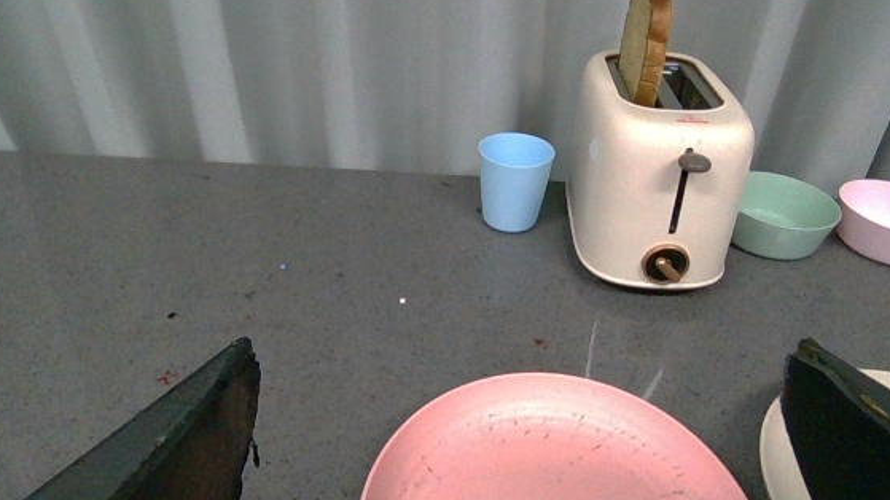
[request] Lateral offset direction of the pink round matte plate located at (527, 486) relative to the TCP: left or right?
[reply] Right.
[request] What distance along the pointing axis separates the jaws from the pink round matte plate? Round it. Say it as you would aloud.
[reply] Nineteen centimetres.
